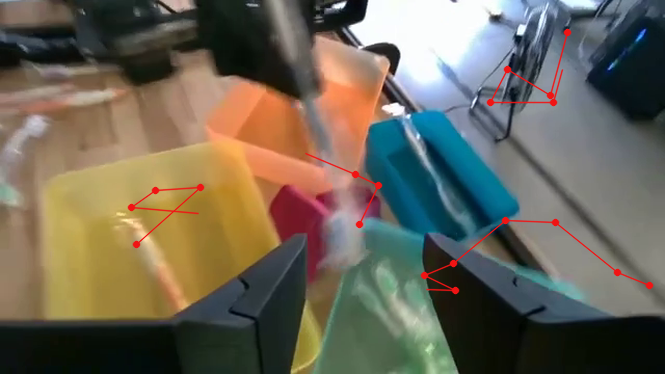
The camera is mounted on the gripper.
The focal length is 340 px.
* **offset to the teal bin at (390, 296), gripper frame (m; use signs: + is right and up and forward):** 0.044, -0.185, 0.204
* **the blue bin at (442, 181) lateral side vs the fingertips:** right
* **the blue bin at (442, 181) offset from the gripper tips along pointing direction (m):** 0.343
